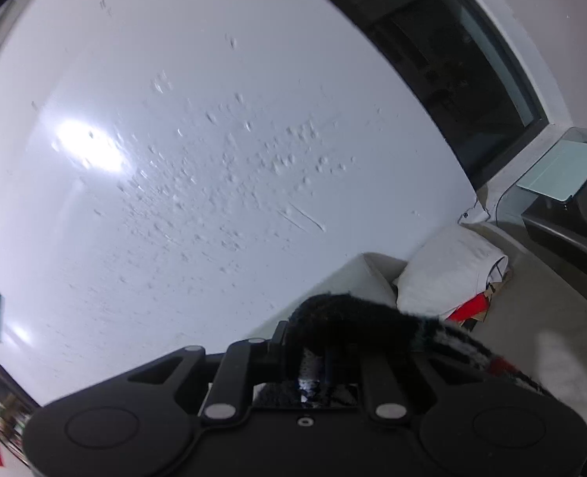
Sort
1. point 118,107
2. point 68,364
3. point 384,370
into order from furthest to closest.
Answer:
1. point 68,364
2. point 118,107
3. point 384,370

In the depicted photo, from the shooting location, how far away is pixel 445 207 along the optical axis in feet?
2.337

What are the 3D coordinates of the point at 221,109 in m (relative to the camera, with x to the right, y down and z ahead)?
(-0.168, -0.300, 0.624)

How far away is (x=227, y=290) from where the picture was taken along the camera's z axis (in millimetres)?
816

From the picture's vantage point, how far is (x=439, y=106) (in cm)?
70.9

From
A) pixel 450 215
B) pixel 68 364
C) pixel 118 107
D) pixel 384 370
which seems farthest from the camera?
pixel 68 364

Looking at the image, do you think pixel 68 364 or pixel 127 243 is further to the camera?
pixel 68 364

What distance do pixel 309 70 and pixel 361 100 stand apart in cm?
14.2

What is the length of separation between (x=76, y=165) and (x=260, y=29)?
23.33 inches

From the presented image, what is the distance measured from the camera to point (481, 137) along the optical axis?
735 mm

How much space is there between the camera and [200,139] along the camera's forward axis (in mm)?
656

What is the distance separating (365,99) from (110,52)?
652mm

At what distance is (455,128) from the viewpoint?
727 millimetres

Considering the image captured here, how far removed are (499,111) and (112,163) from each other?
1160 millimetres

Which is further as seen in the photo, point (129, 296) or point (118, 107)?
point (129, 296)

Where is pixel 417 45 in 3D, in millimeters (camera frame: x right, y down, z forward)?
(348, -565, 659)

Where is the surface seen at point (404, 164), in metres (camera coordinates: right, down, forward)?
(0.276, -0.191, 0.688)

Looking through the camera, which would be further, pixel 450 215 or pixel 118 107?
pixel 450 215

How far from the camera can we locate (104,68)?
0.535 meters

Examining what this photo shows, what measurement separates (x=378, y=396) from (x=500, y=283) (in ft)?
1.818

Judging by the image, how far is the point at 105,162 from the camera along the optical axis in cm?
64.4

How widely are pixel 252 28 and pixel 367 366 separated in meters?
0.702

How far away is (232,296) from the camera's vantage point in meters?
0.821
